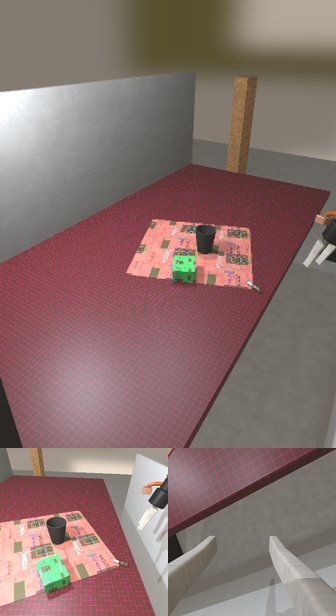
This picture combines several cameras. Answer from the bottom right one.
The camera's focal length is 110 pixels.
Q: Let me know the depth of the surface at <178, 470>. Use a full sentence.
A: In camera coordinates, the surface at <178, 470> has a depth of 6.8 inches.
Q: Tell me the distance between the camera and the surface at <204, 538>. Use a full sentence.
A: From the viewpoint of this photo, the surface at <204, 538> is 44.6 inches away.
Q: Which sits in front relative to the camera, the surface at <305, 450> or the surface at <185, 457>? Use a full sentence.
A: The nearer to the camera, of the surface at <305, 450> and the surface at <185, 457>, is the surface at <305, 450>.
Q: is the surface at <203, 586> nearer to camera compared to the surface at <253, 461>
Answer yes or no.
A: No
